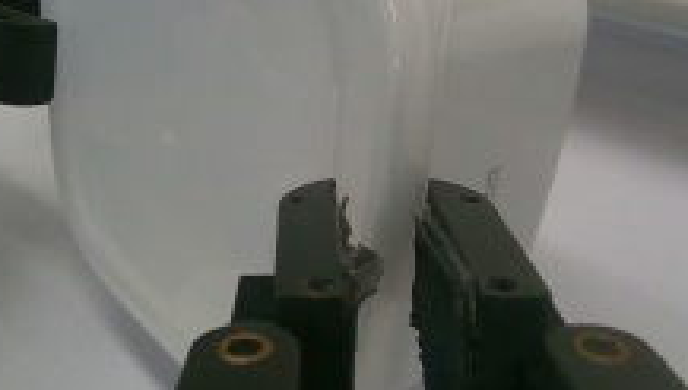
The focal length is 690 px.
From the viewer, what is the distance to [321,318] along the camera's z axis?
74 millimetres

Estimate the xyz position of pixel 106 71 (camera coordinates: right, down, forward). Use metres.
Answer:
(-0.062, -0.032, 0.177)

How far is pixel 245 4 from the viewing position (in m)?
0.126

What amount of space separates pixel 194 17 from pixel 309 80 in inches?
1.66

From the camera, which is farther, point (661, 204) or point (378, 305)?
point (661, 204)

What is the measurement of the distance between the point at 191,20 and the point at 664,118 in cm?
14.5

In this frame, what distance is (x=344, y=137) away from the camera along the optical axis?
109mm

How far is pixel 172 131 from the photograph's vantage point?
166 mm

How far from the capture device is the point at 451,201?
0.099m

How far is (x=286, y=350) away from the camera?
0.223 ft

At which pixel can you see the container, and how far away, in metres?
(220, 58), 0.141 metres

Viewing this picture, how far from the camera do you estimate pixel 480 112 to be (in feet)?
0.417

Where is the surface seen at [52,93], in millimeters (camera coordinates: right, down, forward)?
(-83, -29, 193)

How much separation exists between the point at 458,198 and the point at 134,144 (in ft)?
0.346

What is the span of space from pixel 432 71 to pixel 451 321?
1.48 inches

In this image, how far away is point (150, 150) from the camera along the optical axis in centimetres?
17.3

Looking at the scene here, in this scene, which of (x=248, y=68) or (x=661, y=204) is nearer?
(x=248, y=68)

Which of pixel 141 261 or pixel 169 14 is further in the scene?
pixel 141 261
